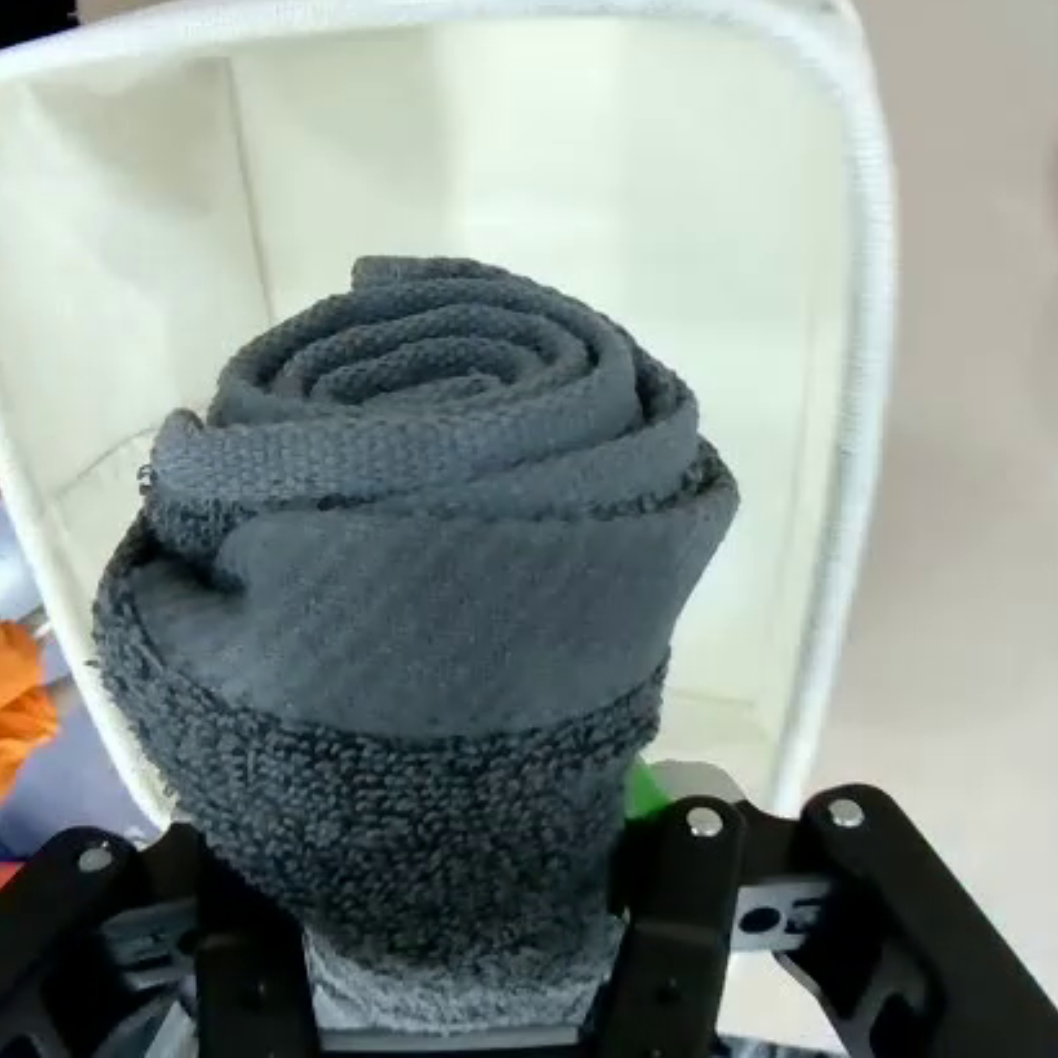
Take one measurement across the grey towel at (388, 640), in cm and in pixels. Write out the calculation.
Real size ≈ 6.1 cm
Opposite edges: (112, 565), (657, 714)
Size in pixels = √((657 - 112)² + (714 - 565)²) = 565 px
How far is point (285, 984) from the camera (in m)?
0.080
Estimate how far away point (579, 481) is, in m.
0.090
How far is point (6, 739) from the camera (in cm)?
152.0
